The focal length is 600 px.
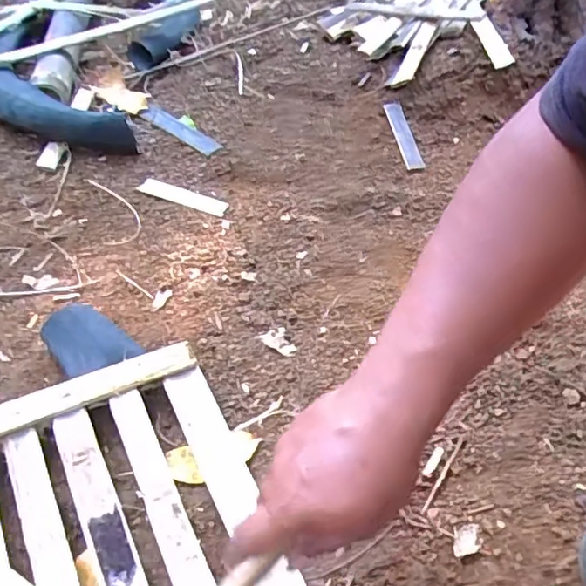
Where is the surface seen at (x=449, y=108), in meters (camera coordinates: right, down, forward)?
(0.217, -0.256, 0.830)

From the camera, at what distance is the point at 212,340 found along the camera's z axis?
62.5 cm

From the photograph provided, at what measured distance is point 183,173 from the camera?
80.3 cm

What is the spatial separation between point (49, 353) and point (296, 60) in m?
0.586

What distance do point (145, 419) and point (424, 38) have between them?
0.661m

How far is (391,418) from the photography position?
0.355 m

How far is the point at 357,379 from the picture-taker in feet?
1.238

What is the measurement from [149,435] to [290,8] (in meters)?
0.826

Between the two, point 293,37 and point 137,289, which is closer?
point 137,289

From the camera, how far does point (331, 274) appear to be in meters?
0.676

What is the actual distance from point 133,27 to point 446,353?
0.857m

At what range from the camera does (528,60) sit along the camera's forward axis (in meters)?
0.842

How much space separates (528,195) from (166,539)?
0.357 metres

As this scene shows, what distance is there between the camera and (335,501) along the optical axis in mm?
353

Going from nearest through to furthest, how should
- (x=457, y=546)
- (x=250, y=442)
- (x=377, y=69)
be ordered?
(x=457, y=546) → (x=250, y=442) → (x=377, y=69)

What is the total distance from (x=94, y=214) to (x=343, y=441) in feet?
1.688

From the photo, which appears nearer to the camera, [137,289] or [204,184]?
[137,289]

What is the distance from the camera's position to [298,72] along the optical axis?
0.906 meters

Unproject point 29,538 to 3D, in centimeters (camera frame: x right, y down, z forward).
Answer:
(-20.1, 18.7, 45.9)

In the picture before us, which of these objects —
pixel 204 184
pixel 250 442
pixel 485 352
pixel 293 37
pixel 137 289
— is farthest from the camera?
pixel 293 37

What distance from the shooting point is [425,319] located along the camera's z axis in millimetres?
357

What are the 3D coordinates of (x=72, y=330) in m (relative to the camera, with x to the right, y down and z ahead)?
(-0.211, 0.036, 0.575)
